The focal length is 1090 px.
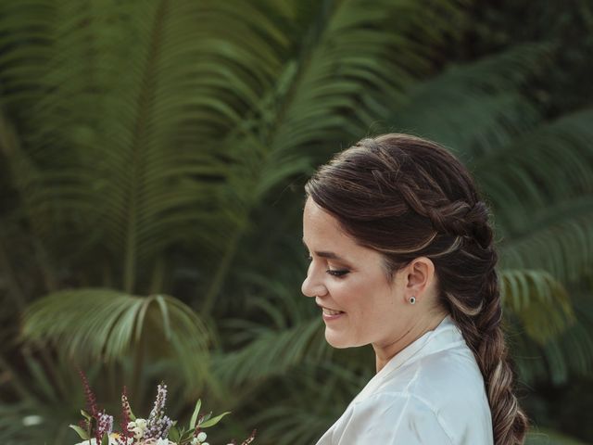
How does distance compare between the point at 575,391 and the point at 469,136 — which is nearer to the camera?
the point at 469,136

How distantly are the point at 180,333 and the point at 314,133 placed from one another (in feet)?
4.44

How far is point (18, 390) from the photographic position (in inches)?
199

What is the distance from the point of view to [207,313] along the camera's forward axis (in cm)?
493

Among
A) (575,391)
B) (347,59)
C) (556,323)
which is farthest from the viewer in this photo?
(575,391)

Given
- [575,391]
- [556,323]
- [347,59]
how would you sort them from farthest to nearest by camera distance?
[575,391] → [347,59] → [556,323]

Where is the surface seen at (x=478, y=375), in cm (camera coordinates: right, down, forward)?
(27, 22, 160)

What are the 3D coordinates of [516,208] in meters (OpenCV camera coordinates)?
(1.01, -0.07, 5.02)

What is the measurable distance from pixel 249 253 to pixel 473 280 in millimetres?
3516

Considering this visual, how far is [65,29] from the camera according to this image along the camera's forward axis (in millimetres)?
4477

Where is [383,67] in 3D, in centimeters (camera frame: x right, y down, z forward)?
(39, -70, 491)

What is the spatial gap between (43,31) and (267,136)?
1.20 metres

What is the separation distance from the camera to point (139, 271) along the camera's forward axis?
5.07 m

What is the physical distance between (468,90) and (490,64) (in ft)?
0.80

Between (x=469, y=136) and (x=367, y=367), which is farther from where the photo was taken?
(x=469, y=136)

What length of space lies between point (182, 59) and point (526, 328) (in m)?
1.76

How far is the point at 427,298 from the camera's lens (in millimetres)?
1607

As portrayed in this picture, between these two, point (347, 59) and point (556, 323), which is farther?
point (347, 59)

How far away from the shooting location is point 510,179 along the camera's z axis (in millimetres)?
5289

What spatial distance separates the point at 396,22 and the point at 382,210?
385cm

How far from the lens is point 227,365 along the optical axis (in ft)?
13.5

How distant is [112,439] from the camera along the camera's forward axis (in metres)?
1.69

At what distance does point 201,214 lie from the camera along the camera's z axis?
4.70m
